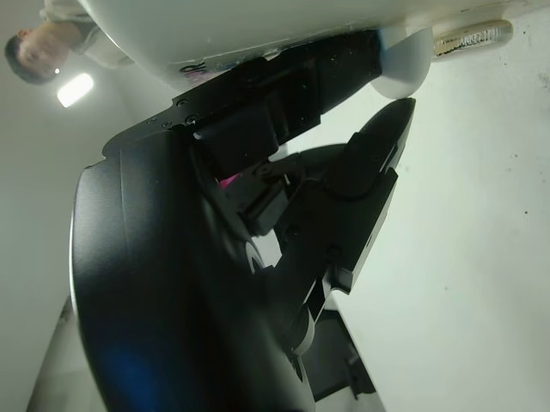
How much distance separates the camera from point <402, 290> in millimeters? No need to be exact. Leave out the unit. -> 238
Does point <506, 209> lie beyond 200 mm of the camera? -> No
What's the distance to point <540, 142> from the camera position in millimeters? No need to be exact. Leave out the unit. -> 93
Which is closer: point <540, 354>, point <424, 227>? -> point <540, 354>
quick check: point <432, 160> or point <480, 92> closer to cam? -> point <480, 92>
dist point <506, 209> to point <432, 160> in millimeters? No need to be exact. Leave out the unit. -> 44
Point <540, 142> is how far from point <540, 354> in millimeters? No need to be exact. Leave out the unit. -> 113
